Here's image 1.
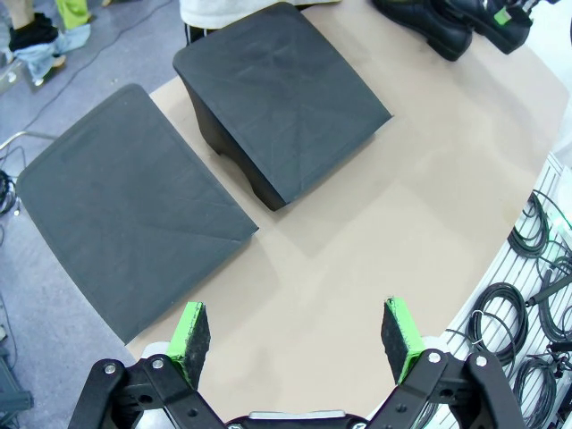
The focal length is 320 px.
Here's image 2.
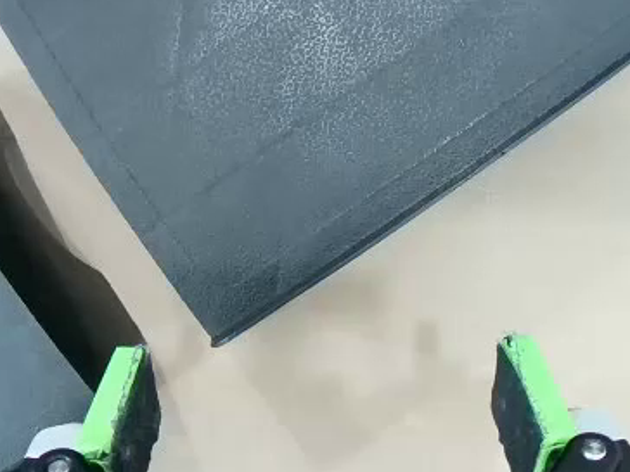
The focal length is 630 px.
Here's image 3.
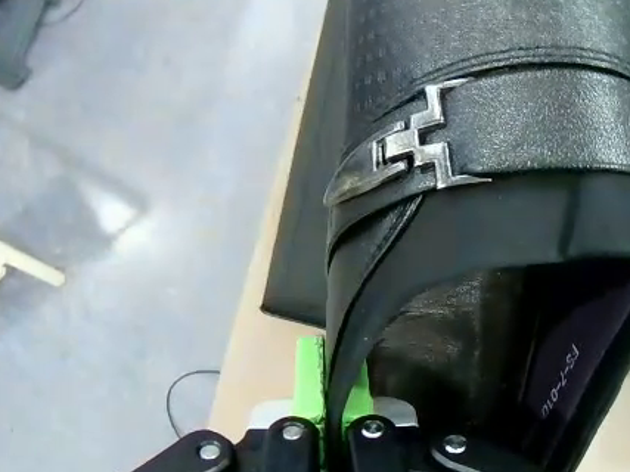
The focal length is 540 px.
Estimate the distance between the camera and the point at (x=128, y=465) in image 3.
1.246 m

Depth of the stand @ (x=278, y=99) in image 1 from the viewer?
0.408 m

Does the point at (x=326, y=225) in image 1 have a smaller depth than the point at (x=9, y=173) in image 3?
yep

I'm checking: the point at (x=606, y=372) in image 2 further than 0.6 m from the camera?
nope

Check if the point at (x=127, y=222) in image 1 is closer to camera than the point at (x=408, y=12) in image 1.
yep

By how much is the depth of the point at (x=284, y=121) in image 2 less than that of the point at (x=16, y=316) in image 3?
1.127 m

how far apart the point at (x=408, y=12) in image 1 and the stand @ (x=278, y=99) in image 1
0.426 m

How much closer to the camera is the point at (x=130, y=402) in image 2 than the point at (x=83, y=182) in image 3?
1.203 m

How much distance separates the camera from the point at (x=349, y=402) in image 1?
0.381 m

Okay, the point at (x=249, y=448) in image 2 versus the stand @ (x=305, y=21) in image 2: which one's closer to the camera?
the stand @ (x=305, y=21) in image 2

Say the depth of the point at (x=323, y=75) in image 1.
0.428 m

